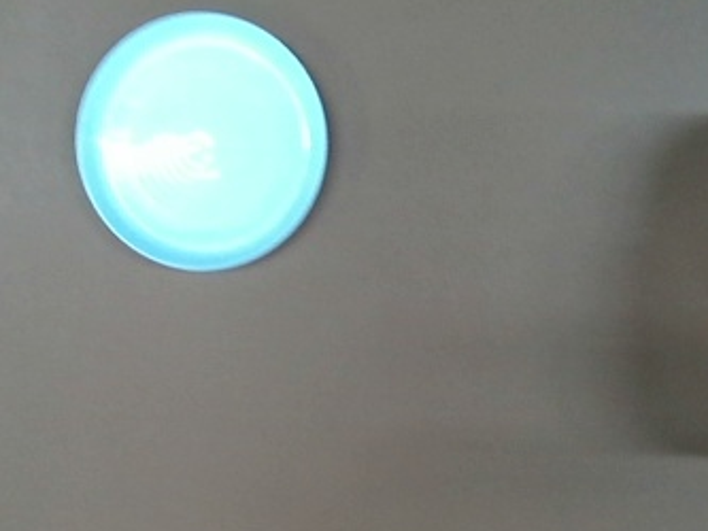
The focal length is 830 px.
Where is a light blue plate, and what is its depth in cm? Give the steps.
Position in the image: (200, 124)
Edge pixels: (201, 13), (201, 270)
Apparent size = 270 − 13 = 257 px
True size ≈ 18.7 cm
Depth = focal length × true size / apparent size = 830 × 18.7 / 257 = 60.4 cm
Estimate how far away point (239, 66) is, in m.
0.606
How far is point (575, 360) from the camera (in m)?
0.632
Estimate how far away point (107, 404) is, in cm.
66.2
